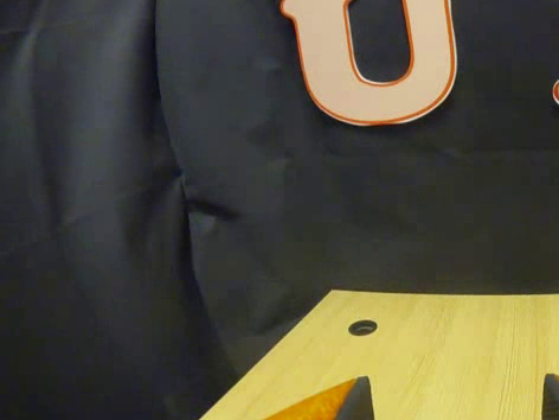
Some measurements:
distance the wooden table at 467,344 to pixel 508,230	0.22 m
viewer distance to the wooden table at 467,344	0.51 m
pixel 218,282 depth estimate	0.72 m
farther from camera (pixel 508,230 vs pixel 351,341)	Pixel 351,341
further back: pixel 492,137 or pixel 205,7	Pixel 205,7
pixel 218,282 distance from pixel 351,341	0.28 m
pixel 191,141 distance to camera	0.65 m
estimated 3D distance, pixel 225,202 to pixel 205,7	0.40 m
